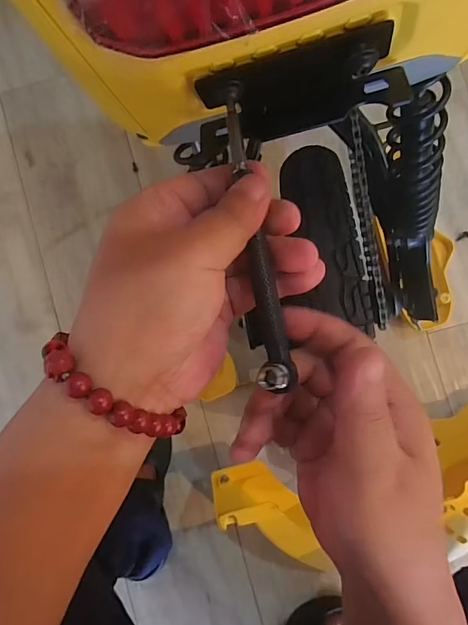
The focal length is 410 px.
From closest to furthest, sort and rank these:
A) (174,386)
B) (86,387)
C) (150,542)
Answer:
(86,387)
(174,386)
(150,542)

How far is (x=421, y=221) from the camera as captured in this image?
386 millimetres

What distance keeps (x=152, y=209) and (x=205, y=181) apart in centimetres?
3.7

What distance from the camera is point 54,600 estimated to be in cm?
19.3

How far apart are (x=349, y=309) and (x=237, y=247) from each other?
17.4 centimetres

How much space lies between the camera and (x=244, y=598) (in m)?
0.685

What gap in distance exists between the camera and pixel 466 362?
2.284 ft

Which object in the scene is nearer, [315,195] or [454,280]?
[315,195]

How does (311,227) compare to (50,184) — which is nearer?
(311,227)

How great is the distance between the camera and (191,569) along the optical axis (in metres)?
0.685

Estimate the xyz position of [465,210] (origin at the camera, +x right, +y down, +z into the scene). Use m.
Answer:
(0.396, -0.173, 0.705)

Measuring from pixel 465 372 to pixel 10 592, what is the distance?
712 mm

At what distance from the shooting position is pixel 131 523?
547mm

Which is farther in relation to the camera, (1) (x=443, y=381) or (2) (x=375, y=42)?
(1) (x=443, y=381)

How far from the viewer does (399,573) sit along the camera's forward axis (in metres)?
0.170

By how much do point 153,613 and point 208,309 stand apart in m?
0.705

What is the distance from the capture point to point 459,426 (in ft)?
2.246

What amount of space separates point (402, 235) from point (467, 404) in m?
0.418

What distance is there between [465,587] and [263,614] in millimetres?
349

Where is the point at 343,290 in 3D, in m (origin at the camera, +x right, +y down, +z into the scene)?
(0.087, -0.018, 0.328)

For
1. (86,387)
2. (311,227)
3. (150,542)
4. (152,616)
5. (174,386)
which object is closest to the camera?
(86,387)

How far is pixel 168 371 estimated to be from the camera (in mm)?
169

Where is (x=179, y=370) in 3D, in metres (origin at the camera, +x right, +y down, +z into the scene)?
(-0.023, 0.025, 0.175)
